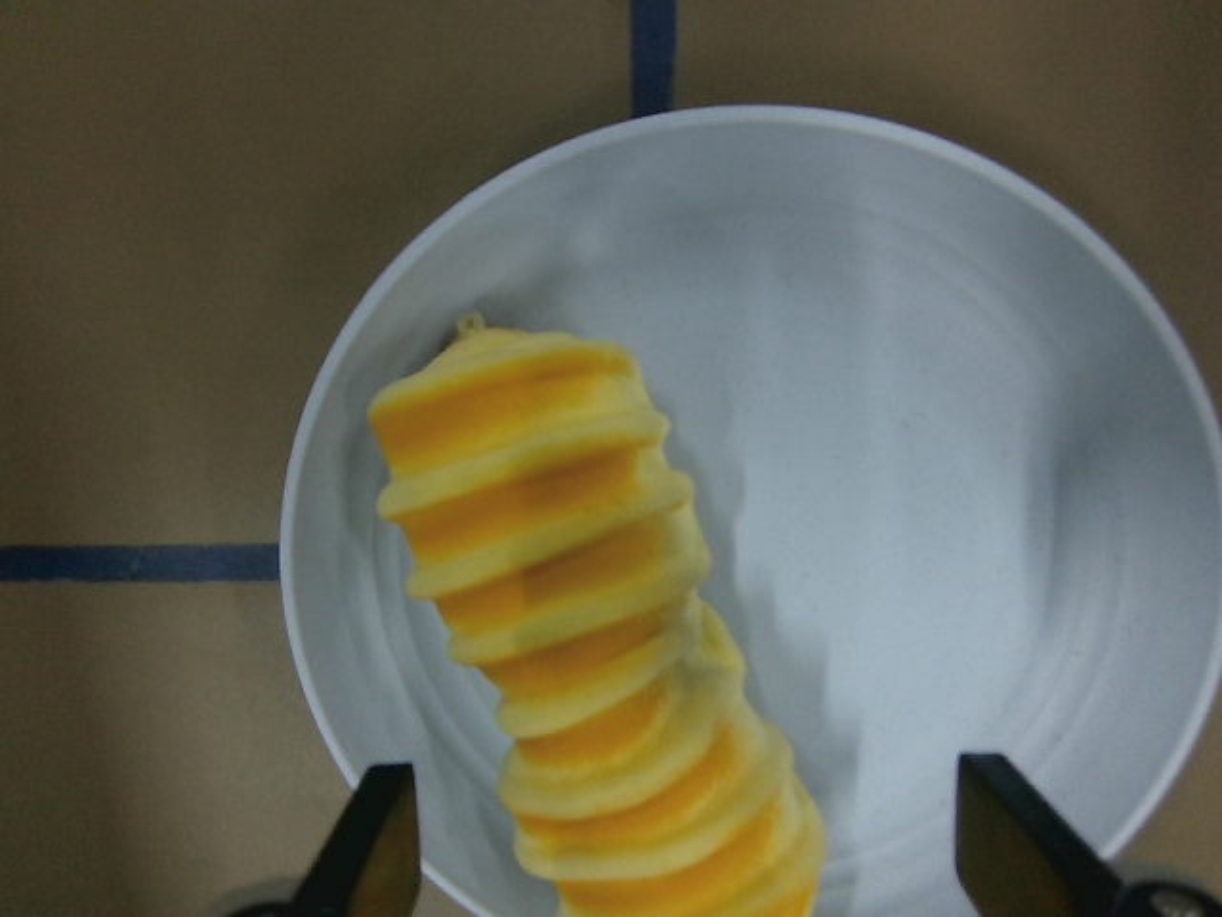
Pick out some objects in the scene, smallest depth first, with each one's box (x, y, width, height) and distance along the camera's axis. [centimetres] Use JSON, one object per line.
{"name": "yellow spiral bread", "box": [369, 319, 456, 598], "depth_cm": 16.9}
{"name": "white bowl", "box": [281, 107, 941, 810], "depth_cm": 20.2}

